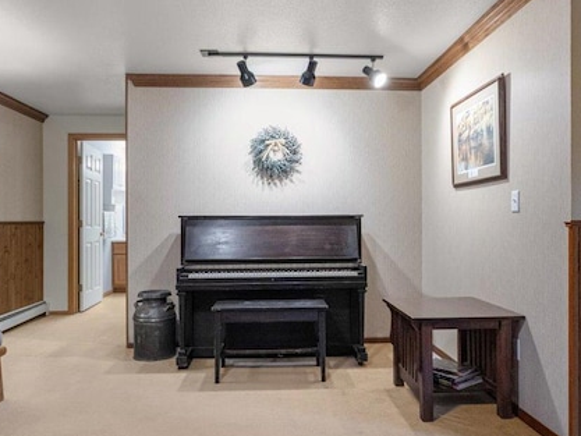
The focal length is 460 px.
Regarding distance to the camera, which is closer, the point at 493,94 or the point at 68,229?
the point at 493,94

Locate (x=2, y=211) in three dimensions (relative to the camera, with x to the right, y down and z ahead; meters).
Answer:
(-2.83, -0.07, 4.54)

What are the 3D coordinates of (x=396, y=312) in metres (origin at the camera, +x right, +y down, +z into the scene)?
(0.65, 0.58, 2.89)

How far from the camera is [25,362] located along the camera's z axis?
11.7 ft

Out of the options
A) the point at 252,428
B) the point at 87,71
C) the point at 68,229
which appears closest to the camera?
the point at 252,428

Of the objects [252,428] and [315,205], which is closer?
[252,428]

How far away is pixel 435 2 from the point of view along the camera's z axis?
2.54m

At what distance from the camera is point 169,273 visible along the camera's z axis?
3.86 m

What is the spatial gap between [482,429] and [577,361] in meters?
0.63

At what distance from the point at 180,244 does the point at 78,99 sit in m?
2.05

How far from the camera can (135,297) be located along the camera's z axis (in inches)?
152

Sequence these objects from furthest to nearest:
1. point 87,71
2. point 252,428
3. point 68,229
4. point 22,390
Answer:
point 68,229, point 87,71, point 22,390, point 252,428

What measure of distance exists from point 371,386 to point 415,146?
2.03m

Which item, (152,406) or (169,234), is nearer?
(152,406)

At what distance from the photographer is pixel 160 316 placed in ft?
11.7

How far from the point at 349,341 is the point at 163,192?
1.93m

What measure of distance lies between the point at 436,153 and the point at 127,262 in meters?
2.66

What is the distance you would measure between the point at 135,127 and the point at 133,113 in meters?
0.12

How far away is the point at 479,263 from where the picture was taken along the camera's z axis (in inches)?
116

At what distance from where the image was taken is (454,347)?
3.40m

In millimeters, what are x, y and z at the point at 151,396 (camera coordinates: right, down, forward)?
(-856, 1090, 2892)

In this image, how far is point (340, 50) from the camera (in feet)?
10.7

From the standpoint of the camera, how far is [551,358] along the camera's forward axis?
2.22 m
